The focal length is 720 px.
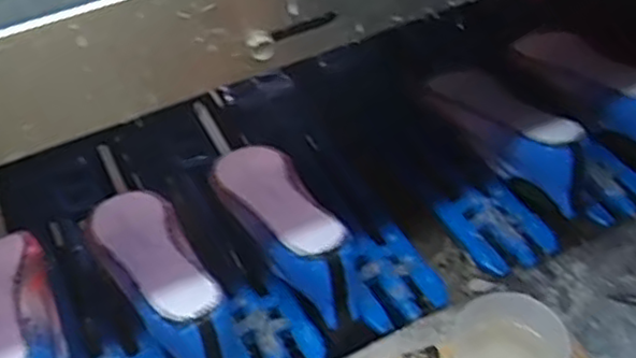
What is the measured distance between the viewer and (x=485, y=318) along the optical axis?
2.057ft

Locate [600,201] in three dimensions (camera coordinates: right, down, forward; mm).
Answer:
(325, 26, 823)

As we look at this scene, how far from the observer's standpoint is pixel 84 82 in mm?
395

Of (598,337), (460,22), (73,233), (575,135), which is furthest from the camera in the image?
(460,22)

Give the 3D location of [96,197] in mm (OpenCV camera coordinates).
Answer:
(-266, 22, 868)

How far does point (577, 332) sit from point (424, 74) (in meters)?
0.417

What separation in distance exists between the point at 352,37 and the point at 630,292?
16.39 inches

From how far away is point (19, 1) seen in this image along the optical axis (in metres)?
0.375

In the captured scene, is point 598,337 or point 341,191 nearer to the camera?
point 598,337

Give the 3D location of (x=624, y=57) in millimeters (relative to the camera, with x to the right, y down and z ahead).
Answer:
(430, -170, 1007)

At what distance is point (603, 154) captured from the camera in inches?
33.97

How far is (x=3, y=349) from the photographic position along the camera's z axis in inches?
24.34

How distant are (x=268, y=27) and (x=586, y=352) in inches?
16.45

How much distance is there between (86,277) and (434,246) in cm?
41.7

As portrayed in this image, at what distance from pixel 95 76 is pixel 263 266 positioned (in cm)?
37.3

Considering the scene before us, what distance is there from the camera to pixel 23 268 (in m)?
0.719

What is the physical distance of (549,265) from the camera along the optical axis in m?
0.721

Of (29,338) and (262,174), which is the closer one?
(29,338)

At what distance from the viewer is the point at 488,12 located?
36.96 inches

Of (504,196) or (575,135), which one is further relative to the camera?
(504,196)

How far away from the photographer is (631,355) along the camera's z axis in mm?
644

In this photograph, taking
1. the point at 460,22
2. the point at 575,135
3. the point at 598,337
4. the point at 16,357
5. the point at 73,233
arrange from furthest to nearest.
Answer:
the point at 460,22, the point at 73,233, the point at 575,135, the point at 598,337, the point at 16,357

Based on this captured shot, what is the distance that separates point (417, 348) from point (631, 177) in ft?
1.224
